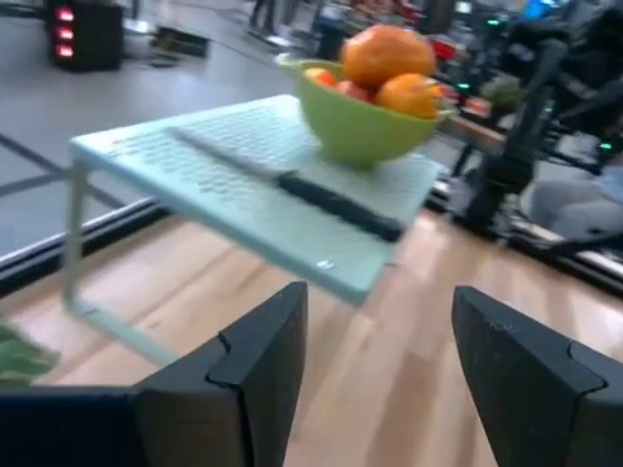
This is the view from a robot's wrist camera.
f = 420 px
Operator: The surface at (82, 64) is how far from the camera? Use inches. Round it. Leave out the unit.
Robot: 130
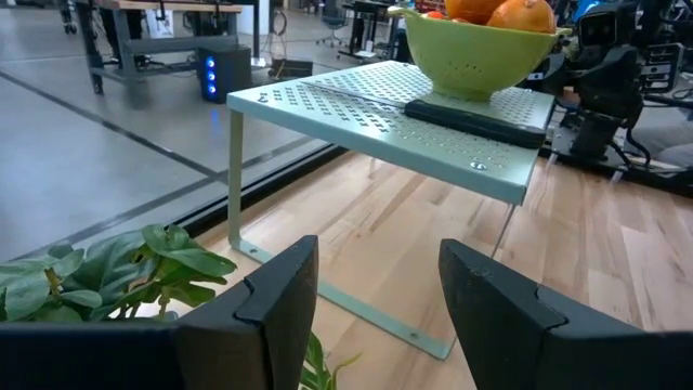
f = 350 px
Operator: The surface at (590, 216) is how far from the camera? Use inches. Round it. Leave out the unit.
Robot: 19
